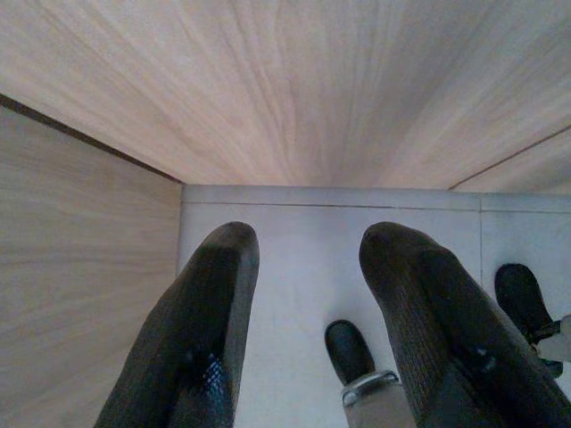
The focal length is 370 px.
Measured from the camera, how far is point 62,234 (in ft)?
1.256

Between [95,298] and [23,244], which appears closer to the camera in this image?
[23,244]

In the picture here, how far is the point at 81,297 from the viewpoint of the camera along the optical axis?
416mm

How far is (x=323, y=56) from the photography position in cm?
21.3

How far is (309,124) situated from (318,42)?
13.5cm

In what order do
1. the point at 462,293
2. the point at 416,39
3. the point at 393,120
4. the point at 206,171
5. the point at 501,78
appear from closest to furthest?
the point at 462,293
the point at 416,39
the point at 501,78
the point at 393,120
the point at 206,171

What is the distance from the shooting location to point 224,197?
2.329 ft

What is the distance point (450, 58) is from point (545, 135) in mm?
193

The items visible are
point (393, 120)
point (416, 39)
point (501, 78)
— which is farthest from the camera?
point (393, 120)

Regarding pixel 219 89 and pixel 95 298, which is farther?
pixel 95 298

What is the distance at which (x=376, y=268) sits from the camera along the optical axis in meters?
0.093

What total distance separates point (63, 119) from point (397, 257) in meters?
0.377

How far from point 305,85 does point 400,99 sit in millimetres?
72

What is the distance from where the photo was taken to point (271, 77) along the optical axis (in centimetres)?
24.1

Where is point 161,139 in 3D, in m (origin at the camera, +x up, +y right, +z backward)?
(0.081, -0.138, -0.401)

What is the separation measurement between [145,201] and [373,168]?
1.119 ft

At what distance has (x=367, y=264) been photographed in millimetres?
101

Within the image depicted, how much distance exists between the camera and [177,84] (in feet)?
0.847

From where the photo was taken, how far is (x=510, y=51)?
0.197 m

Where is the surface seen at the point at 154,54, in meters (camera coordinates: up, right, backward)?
(0.095, -0.080, -0.218)

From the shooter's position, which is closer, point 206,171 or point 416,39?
point 416,39

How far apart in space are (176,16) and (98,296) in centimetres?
37.6

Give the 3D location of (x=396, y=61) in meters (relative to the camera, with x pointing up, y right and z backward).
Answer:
(0.090, 0.065, -0.215)
